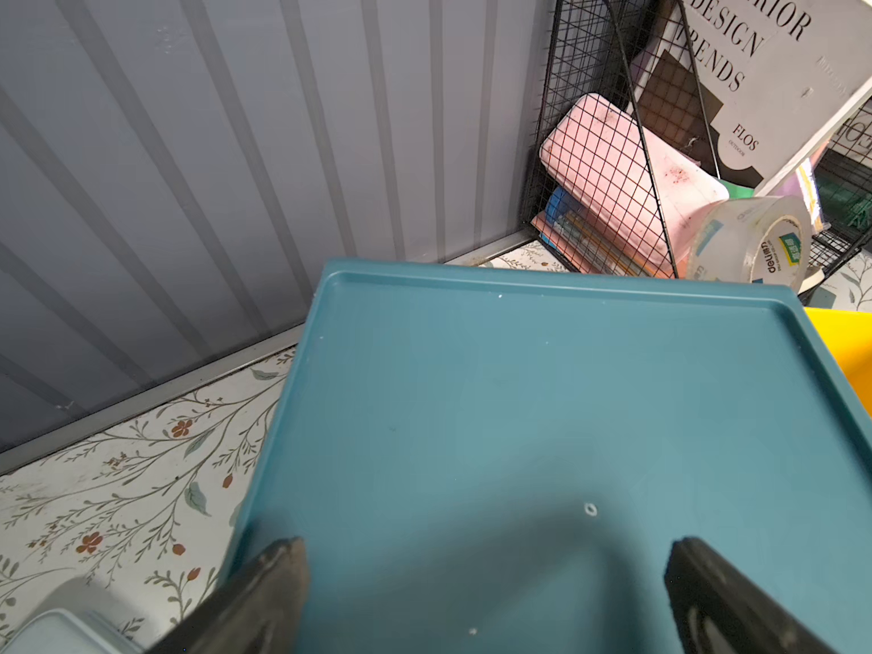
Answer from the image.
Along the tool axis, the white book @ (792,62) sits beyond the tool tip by 28.7 cm.
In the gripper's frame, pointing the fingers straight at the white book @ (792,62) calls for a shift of 23.8 cm right and 13.4 cm up.
